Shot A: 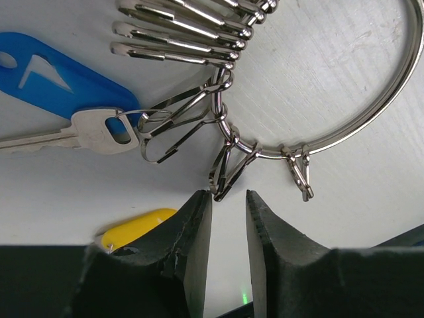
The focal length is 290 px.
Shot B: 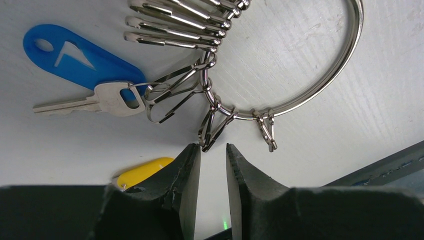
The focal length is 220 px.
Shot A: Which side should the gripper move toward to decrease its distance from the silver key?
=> Left
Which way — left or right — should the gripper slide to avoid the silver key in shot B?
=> Right
